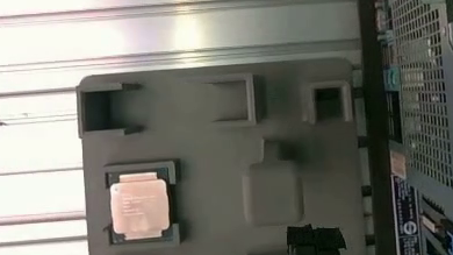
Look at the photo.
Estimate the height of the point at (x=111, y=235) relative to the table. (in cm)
1.6 centimetres
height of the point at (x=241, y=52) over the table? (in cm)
0.0 centimetres
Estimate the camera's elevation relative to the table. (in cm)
37.1 centimetres
